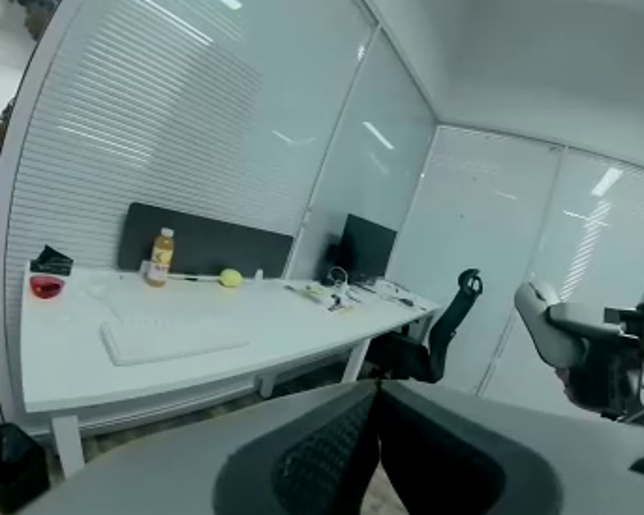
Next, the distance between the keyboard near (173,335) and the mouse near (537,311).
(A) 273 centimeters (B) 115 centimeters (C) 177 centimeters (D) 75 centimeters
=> D
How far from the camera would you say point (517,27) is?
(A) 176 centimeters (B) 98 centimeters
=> A
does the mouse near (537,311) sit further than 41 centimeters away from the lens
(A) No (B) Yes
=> A
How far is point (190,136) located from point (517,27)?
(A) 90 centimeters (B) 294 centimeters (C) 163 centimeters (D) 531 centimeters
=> B
